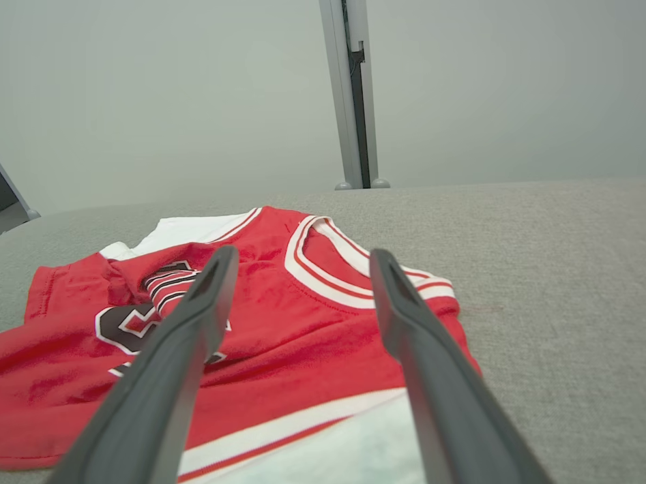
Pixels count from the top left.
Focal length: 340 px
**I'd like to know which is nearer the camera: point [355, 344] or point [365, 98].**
point [355, 344]

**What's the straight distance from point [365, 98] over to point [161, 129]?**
about 44.8 cm

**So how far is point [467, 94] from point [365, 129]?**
about 18.8 cm

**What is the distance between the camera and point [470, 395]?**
about 6.5 cm

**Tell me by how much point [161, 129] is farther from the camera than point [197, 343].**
about 64.6 cm

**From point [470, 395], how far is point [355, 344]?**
about 13.3 cm

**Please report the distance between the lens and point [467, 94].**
about 59.0 cm

